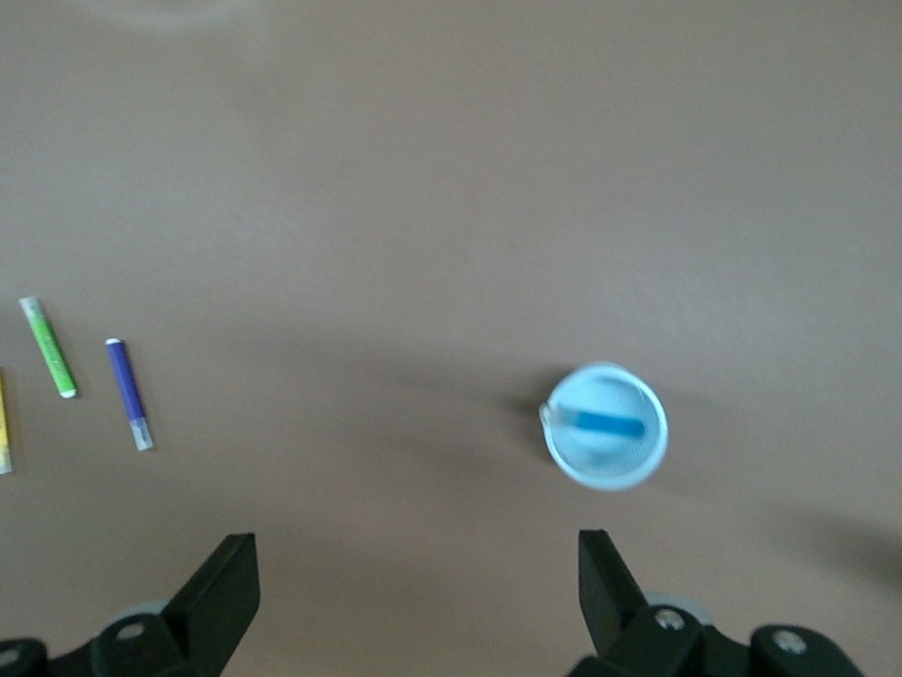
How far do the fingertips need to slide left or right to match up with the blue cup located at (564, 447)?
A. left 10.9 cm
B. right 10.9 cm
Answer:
B
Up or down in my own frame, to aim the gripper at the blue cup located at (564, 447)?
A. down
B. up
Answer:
A
